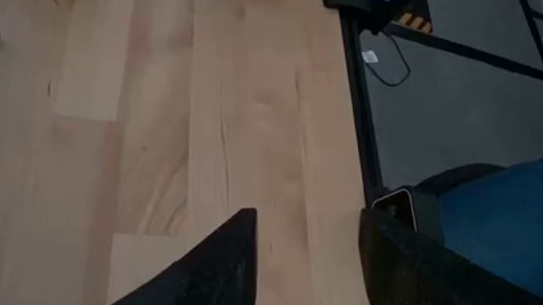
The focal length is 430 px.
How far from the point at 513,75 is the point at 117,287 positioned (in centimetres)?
217.9

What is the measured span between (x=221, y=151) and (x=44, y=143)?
0.398 feet

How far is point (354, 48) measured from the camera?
0.441m

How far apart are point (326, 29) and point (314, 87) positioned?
7.6cm

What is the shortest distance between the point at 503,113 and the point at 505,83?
19.5cm

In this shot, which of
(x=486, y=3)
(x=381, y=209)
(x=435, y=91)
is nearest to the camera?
(x=381, y=209)

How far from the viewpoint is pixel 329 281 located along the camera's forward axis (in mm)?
324

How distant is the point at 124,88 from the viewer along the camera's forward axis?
0.322 metres

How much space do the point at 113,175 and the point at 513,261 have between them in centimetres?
49.8

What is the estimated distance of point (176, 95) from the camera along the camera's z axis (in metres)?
0.338

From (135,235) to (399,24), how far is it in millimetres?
1759

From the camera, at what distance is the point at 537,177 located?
592 millimetres

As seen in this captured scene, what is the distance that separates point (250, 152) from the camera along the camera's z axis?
0.343 metres

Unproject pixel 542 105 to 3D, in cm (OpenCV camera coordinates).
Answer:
(127.1, -21.9, 199.7)

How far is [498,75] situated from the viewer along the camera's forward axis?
76.95 inches

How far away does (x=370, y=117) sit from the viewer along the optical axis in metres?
0.409

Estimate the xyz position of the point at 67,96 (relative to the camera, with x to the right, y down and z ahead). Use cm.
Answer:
(-14.3, -3.9, 30.2)

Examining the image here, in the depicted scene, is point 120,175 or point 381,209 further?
point 381,209

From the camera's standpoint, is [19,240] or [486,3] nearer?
[19,240]

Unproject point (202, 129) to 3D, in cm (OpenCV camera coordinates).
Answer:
(-5.3, -1.7, 33.4)

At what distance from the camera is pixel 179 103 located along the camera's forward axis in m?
0.335

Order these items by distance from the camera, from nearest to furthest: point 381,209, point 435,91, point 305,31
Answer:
point 381,209 → point 305,31 → point 435,91

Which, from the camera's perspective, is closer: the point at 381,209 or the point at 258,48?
the point at 381,209
